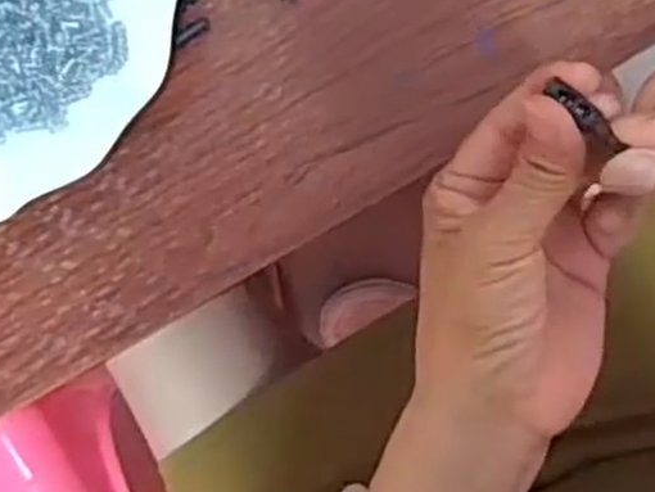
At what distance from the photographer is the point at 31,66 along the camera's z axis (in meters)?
0.381

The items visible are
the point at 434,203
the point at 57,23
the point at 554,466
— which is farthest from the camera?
the point at 554,466

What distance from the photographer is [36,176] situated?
38.0 cm

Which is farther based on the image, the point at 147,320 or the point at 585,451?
the point at 585,451

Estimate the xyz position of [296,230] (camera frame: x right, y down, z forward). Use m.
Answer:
(-0.013, -0.007, 0.383)

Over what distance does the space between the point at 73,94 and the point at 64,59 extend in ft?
0.051

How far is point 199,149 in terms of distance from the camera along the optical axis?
1.289ft

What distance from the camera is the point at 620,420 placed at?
0.449m

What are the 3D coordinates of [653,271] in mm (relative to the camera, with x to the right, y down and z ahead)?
(161, 12, 451)

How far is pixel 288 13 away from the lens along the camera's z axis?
1.274 ft

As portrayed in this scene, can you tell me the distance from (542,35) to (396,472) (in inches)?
7.41

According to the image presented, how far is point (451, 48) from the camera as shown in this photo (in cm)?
38.2

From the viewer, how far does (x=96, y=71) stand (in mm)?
381

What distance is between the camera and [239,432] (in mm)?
459

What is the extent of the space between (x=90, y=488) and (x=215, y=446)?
0.678 feet

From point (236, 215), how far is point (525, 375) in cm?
14.6

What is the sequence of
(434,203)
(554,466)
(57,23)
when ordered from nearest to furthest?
(434,203) → (57,23) → (554,466)

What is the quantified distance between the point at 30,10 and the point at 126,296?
129 mm

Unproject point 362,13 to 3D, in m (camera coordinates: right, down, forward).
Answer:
(0.015, -0.101, 0.385)

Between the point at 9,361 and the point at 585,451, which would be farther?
the point at 585,451

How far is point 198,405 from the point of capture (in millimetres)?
483

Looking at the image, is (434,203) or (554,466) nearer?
(434,203)
